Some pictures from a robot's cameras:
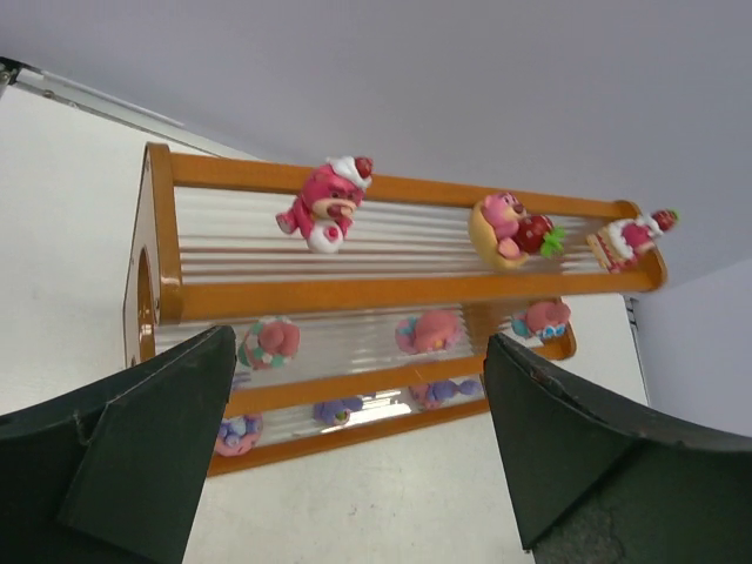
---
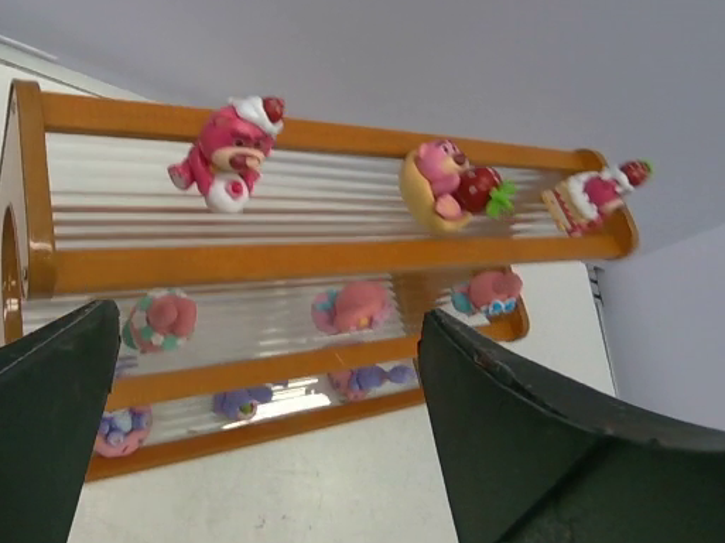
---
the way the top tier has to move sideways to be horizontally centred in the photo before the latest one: right.
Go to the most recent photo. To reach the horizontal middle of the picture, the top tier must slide right.
